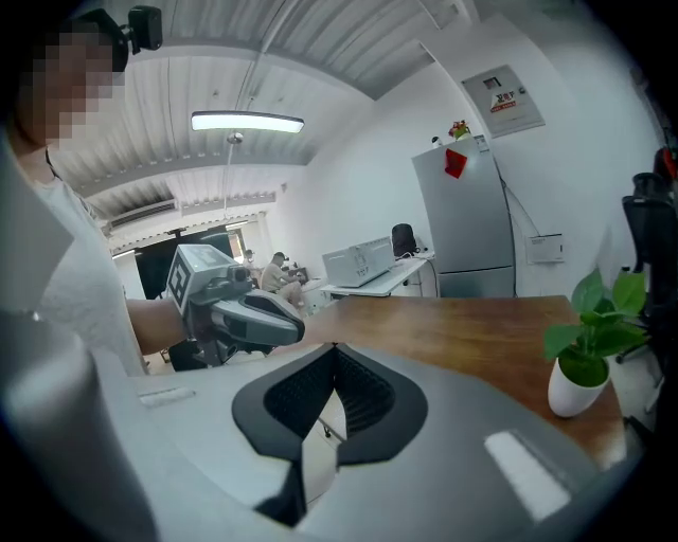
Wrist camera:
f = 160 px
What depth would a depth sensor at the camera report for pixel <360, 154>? About 190 cm from the camera.
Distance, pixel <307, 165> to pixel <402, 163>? About 199 cm apart.
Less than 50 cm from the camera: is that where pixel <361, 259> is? no
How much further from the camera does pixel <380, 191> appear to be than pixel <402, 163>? About 33 cm further away.
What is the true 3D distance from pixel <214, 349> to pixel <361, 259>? It comes to 87 cm.
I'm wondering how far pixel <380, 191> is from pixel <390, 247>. My estimate is 109 cm.
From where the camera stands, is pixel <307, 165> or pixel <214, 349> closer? The nearer one is pixel <214, 349>.
